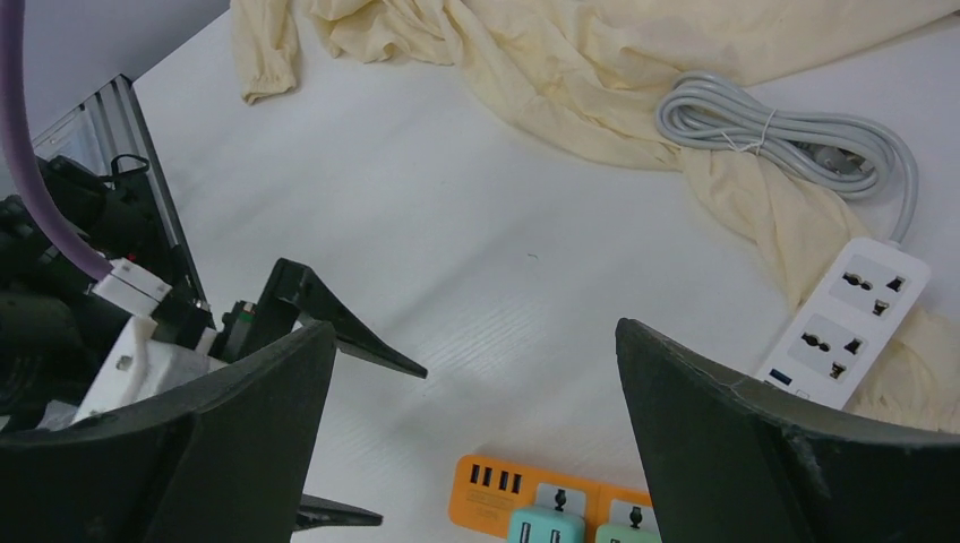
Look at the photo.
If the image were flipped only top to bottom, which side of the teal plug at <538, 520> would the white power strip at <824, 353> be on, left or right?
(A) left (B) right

(B) right

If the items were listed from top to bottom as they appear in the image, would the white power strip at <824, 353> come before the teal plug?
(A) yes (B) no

(A) yes

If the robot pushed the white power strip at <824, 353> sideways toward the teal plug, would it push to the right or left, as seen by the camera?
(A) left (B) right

(A) left

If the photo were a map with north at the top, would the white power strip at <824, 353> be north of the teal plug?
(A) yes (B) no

(A) yes

